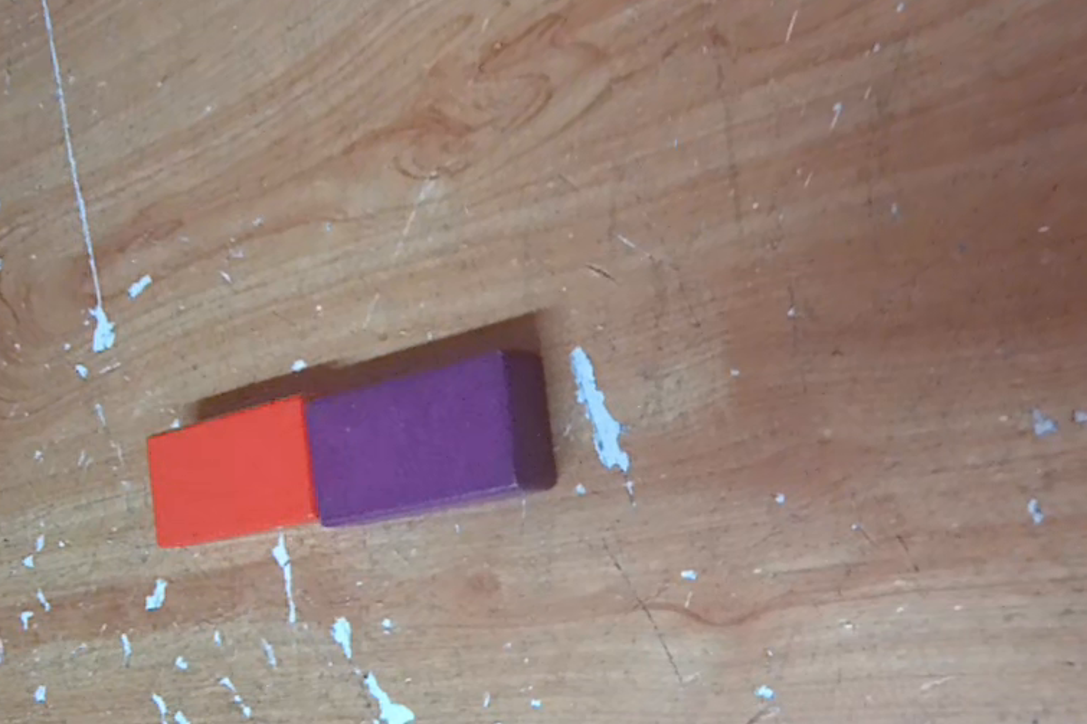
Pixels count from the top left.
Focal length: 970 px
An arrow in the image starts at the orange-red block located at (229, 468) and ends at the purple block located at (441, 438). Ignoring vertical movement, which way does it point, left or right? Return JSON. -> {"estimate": "right"}
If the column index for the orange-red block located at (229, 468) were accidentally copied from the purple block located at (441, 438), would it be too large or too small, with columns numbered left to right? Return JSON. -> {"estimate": "too large"}
